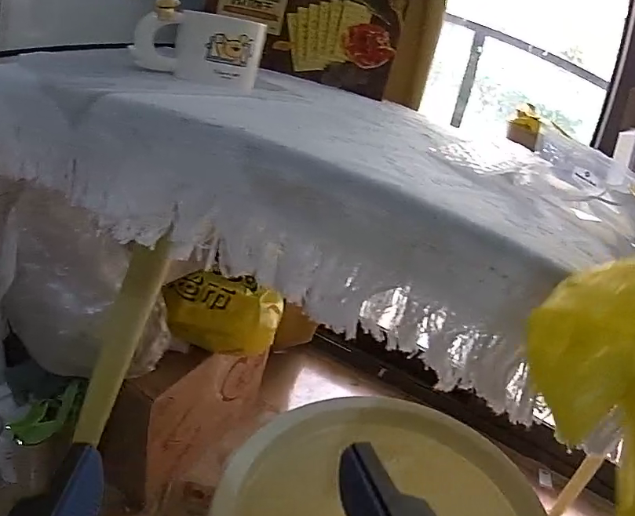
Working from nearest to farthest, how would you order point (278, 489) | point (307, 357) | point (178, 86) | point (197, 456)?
point (278, 489) → point (178, 86) → point (197, 456) → point (307, 357)

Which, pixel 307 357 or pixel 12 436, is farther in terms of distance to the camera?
pixel 307 357

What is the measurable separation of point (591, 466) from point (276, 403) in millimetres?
813

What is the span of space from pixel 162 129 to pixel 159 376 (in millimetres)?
437

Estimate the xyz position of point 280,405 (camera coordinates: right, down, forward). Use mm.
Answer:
(-84, 356, 1126)

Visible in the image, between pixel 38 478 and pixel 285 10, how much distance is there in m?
0.881

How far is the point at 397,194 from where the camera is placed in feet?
1.052

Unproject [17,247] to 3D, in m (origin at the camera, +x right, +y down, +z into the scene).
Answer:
(-0.383, -0.024, 0.540)

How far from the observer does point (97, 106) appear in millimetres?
364

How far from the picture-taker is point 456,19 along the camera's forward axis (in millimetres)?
2238

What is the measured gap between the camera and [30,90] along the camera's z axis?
377mm

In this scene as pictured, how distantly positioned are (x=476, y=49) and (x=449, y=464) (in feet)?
7.872

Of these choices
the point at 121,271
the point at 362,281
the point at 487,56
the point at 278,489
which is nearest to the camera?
the point at 278,489

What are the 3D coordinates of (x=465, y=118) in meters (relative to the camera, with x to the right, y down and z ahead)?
(0.797, -0.745, 2.404)

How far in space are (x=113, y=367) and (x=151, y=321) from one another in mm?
82

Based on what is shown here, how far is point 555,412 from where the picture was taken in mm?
137

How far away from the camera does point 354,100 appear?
0.692m

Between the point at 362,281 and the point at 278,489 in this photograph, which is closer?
the point at 278,489

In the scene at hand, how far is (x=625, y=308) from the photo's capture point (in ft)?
0.473

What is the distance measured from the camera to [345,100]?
0.653 m

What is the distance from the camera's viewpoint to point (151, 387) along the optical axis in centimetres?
64.9

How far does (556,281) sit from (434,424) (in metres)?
0.135
